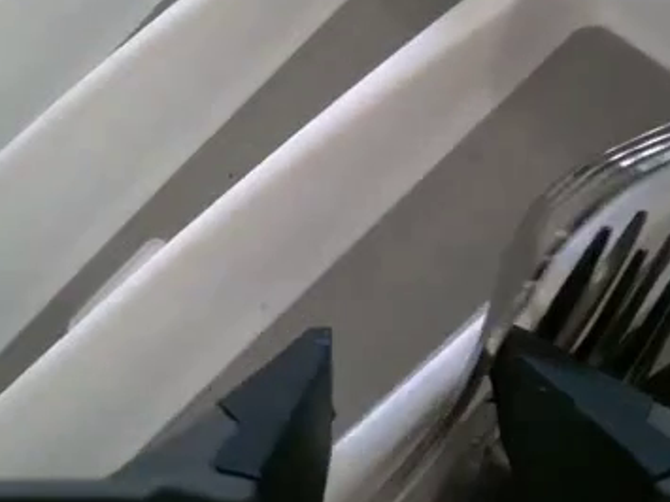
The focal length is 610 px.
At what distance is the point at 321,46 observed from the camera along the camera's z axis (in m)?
0.167

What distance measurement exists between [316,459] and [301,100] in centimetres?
10.7

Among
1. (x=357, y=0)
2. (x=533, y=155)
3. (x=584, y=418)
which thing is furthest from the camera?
(x=357, y=0)

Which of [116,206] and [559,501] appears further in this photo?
[116,206]

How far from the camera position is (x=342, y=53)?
0.163 m

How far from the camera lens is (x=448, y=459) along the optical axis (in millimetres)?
111

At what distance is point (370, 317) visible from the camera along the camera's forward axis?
0.139 metres

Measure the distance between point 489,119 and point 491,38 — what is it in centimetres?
2.0

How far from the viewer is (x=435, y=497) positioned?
0.366ft

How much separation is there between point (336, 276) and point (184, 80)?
7.6 centimetres

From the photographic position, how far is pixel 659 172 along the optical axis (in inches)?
4.46

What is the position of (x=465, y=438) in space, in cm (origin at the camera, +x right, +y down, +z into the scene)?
(2.4, 3.4, 11.0)

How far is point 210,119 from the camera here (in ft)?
0.583

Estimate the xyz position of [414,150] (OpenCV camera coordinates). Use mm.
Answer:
(19, -24, 145)

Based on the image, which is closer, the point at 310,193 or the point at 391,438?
the point at 391,438

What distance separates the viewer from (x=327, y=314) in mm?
145

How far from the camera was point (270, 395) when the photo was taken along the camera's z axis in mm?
76

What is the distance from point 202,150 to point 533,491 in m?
0.127

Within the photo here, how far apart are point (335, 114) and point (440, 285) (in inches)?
1.99

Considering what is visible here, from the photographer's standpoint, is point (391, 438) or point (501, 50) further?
point (501, 50)

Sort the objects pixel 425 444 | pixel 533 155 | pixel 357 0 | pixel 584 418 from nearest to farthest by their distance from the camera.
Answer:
pixel 584 418
pixel 425 444
pixel 533 155
pixel 357 0

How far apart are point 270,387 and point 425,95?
0.092 metres

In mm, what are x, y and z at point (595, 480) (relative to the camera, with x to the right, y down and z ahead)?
(30, 26, 69)
